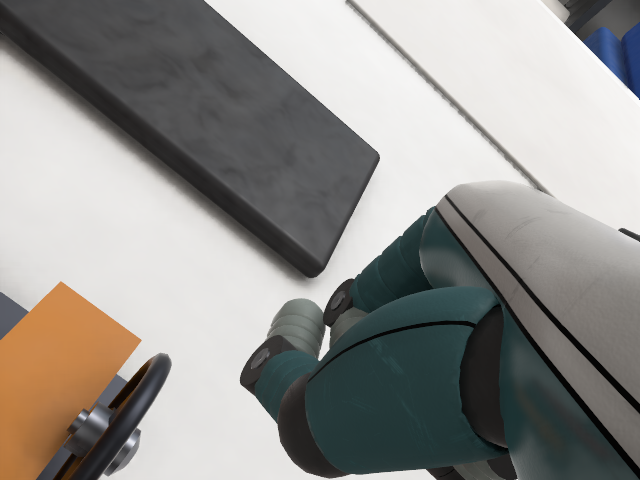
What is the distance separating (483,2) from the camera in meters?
1.035

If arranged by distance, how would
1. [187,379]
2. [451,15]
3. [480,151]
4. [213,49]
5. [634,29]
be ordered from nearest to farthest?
[187,379]
[213,49]
[480,151]
[451,15]
[634,29]

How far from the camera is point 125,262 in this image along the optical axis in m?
0.358

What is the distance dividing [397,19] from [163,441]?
0.646 meters

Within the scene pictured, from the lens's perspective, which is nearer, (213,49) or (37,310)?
(37,310)

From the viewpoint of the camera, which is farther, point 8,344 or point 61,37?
point 61,37

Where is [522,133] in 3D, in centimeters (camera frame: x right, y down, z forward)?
(29.3, -15.4, 82.0)

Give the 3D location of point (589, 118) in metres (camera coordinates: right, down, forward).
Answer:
(0.495, -0.223, 1.043)

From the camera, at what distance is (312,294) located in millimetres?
436

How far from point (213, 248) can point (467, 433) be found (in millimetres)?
332

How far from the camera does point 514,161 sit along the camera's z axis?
30.08 inches

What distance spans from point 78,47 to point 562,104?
2.784ft

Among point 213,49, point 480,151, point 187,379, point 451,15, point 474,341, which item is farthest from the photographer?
point 451,15

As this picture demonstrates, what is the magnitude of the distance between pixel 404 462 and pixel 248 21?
1.815 ft

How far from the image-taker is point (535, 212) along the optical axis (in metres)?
0.104

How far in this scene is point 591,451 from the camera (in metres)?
0.060

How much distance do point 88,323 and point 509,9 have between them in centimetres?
109.6

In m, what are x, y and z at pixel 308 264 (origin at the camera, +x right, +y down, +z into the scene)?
(-0.009, 0.018, 0.426)

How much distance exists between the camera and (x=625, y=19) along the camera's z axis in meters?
3.745

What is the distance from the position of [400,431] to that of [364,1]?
0.735 meters

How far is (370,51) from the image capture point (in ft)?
2.293

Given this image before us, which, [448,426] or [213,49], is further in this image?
[213,49]

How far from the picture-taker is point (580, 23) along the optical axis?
121.29 inches
